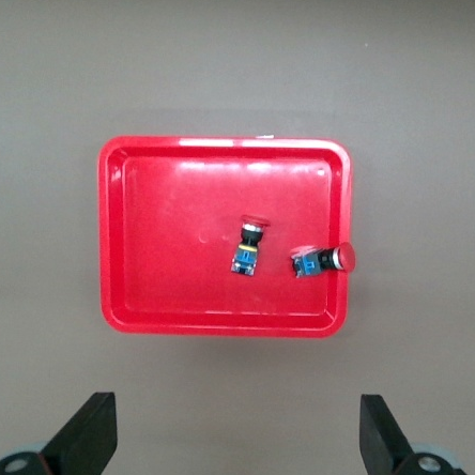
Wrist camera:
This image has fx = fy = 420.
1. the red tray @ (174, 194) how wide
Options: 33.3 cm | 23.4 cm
33.3 cm
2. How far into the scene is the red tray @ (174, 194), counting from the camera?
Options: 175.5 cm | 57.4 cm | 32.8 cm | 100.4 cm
57.4 cm
